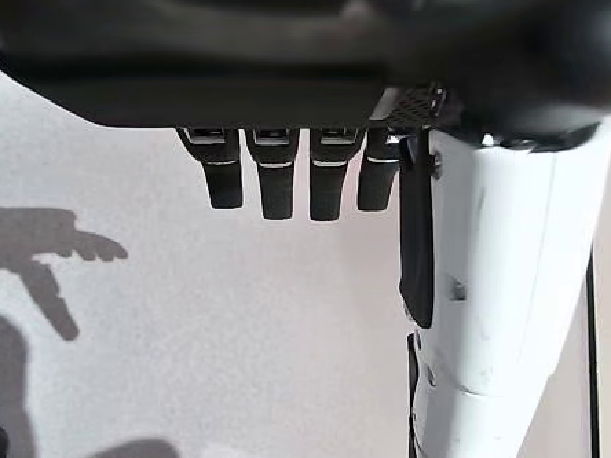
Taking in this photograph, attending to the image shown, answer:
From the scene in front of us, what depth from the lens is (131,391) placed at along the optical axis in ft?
1.968

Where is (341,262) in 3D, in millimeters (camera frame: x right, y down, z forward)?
(76, 70, 922)

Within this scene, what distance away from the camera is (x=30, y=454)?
518 millimetres

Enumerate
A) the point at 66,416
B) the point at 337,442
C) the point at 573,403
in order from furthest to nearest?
the point at 573,403, the point at 337,442, the point at 66,416

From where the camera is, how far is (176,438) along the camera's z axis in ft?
2.066

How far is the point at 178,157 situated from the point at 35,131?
7.60 inches

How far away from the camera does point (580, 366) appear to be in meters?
1.583

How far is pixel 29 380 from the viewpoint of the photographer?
1.738 ft

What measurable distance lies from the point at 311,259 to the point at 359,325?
0.180 m

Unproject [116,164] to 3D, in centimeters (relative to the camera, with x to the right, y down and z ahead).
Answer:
(-26.7, -9.0, 64.4)

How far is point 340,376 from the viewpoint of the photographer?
2.808 ft

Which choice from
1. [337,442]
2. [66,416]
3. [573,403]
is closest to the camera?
[66,416]

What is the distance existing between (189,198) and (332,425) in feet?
1.593

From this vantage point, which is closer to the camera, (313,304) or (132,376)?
(132,376)

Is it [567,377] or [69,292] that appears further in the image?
[567,377]

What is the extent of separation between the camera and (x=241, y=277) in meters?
0.750

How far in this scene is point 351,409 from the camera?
33.66 inches

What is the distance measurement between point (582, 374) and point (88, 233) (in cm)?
169.9

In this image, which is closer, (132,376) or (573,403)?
(132,376)

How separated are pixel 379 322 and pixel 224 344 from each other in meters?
0.380

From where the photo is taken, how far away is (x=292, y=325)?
80.3cm

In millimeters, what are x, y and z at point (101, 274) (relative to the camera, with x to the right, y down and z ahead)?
(-272, 62, 601)

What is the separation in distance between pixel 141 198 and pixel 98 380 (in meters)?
0.254
